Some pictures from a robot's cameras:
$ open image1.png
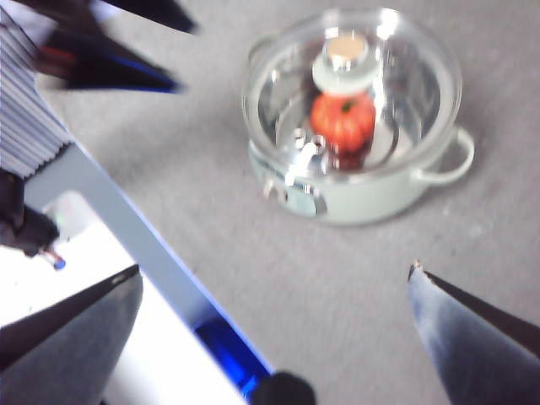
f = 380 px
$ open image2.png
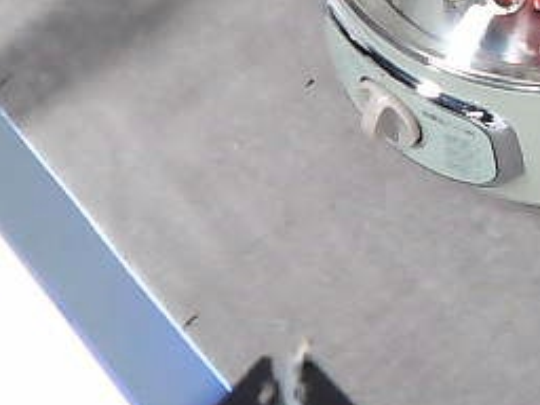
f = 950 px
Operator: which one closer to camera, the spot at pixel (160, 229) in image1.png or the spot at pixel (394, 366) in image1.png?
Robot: the spot at pixel (394, 366) in image1.png
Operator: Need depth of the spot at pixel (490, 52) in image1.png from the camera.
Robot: ~0.573 metres
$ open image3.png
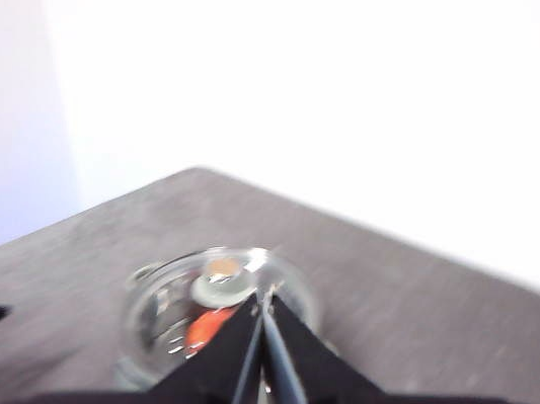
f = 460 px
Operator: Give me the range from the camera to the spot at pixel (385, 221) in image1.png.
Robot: ~0.496 metres
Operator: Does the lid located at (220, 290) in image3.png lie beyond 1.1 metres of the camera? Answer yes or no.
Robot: no
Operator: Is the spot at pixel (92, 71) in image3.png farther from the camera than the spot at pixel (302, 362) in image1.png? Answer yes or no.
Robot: yes
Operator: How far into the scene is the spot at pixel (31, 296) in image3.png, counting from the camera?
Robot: ~0.756 metres
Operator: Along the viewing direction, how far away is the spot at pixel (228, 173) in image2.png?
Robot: ~0.557 metres
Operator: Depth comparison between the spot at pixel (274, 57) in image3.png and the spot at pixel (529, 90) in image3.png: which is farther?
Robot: the spot at pixel (274, 57) in image3.png
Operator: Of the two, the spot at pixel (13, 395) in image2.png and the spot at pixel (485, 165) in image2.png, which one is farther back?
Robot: the spot at pixel (13, 395) in image2.png
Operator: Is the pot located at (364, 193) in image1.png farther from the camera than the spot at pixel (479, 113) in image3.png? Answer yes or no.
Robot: no
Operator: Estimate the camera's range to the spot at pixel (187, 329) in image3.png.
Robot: ~0.632 metres
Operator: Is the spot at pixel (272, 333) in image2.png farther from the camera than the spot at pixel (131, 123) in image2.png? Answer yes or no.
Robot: no
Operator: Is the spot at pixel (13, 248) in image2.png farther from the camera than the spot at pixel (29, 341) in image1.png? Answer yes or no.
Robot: yes
